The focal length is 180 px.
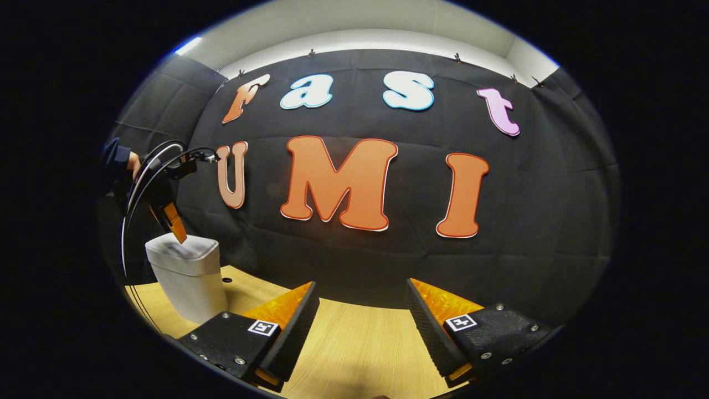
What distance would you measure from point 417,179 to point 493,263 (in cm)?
45.7

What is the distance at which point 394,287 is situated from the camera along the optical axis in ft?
1.793

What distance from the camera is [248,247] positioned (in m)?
0.645

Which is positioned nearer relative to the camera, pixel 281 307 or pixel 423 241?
pixel 281 307

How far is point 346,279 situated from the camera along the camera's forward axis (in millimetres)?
571

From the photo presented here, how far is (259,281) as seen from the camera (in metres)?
0.659

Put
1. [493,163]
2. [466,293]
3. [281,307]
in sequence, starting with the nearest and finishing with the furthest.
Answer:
[281,307] < [493,163] < [466,293]

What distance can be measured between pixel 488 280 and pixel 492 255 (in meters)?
0.123

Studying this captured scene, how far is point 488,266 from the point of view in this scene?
0.465 metres

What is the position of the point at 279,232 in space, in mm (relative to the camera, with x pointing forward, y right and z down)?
(590, -273, 117)

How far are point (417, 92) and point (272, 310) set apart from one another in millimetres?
701

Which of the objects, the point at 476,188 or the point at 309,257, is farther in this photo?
the point at 309,257

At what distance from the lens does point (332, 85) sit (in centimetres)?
52.9

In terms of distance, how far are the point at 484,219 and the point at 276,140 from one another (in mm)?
789

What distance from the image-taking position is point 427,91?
46.3cm

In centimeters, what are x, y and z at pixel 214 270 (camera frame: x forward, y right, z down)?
(34.7, -39.9, 21.4)

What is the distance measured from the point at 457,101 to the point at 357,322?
0.943 meters

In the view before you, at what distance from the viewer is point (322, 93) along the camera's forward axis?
1.764 ft

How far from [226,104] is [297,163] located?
75.8cm

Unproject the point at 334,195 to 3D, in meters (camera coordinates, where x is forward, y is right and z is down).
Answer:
(0.526, -0.062, -0.029)

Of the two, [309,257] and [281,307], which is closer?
[281,307]

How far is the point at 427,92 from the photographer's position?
0.464m

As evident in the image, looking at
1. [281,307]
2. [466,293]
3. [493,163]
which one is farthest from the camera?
[466,293]
